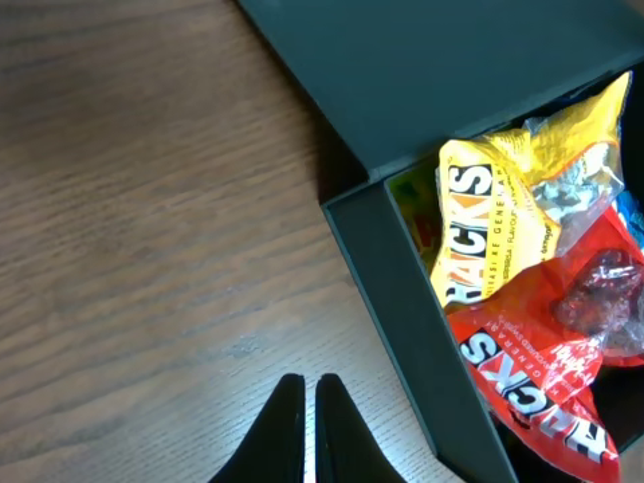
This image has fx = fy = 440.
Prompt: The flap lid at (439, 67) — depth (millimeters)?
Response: Approximately 220 mm

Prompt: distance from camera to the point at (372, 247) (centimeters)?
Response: Approximately 22.9 cm

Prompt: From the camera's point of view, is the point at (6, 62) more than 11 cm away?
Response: Yep

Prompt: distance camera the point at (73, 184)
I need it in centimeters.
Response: Approximately 22.6 cm

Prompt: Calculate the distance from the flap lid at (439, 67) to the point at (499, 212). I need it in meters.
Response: Approximately 0.079 m

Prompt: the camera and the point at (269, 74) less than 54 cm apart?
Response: Yep

